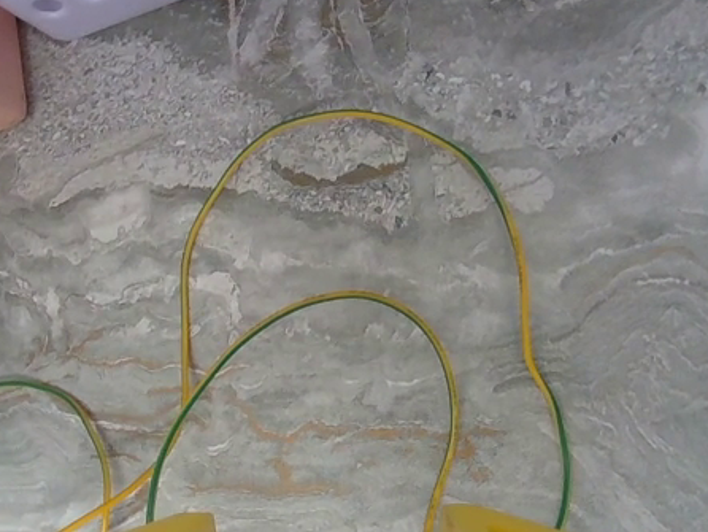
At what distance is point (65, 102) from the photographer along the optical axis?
20.8 centimetres

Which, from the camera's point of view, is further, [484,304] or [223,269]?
[223,269]

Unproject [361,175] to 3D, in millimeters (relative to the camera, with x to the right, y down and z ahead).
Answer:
(2, -26, 178)

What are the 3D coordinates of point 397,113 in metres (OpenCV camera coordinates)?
(0.012, -0.043, 0.178)

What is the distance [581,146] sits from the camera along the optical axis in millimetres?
164

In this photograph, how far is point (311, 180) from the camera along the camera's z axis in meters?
0.182

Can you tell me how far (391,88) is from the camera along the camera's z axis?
18.0 centimetres

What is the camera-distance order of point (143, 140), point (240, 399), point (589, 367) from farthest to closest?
point (143, 140) > point (240, 399) > point (589, 367)

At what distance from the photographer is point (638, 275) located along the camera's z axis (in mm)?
157

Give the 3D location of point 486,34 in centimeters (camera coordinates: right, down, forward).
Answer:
(3.6, -6.3, 17.5)

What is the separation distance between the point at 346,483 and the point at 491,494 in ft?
0.126

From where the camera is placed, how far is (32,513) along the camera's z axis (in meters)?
0.191

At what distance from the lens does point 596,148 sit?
164 mm

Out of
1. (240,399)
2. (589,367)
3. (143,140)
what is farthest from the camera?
(143,140)

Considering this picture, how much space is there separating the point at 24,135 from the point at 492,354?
0.565 ft

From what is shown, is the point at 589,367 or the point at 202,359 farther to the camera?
the point at 202,359

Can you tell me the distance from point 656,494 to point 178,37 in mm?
189

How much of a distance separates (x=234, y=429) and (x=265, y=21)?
124mm

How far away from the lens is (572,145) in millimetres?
165

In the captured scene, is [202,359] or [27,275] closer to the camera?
[202,359]

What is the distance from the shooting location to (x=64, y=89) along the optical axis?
20.9 centimetres

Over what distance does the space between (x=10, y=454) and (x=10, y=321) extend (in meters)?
0.045
